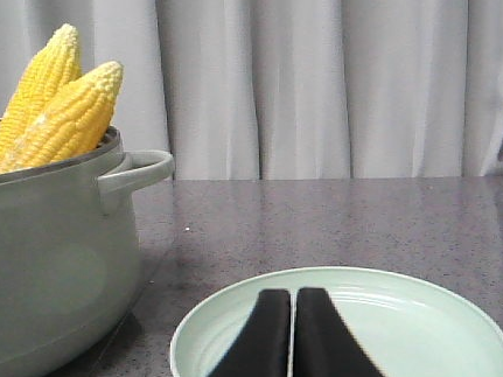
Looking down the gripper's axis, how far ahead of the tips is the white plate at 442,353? 19.6 cm
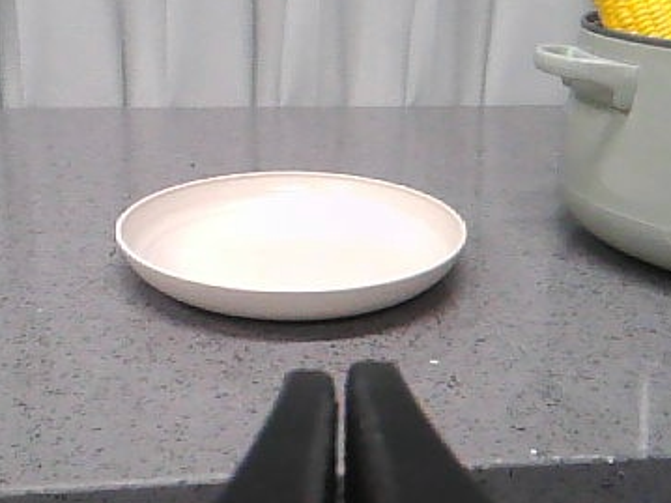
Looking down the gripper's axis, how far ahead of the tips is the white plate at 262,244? 40.4 cm
